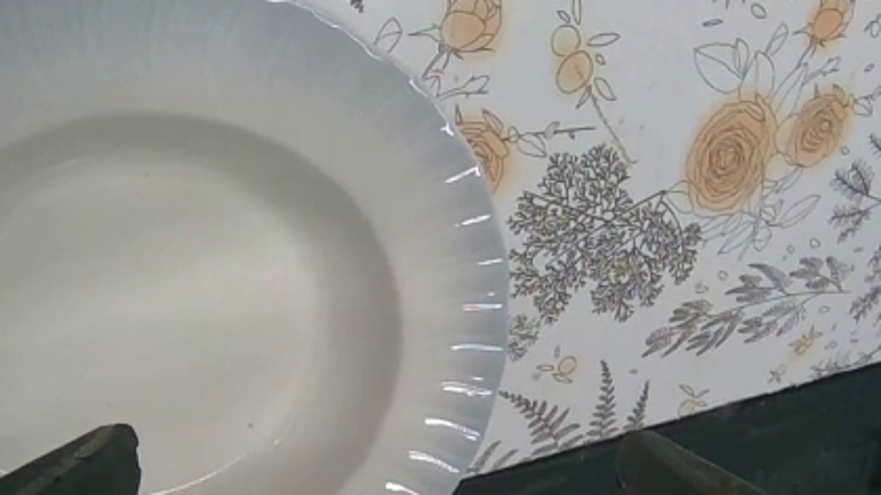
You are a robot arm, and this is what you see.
Input: What is the depth gap between the gripper fingertips and the plate at 72,202, along the approach direction only?
Output: 2.4 inches.
Input: I need to line up with the plate at 72,202. How far sideways?
Output: Left: 2.7 inches.
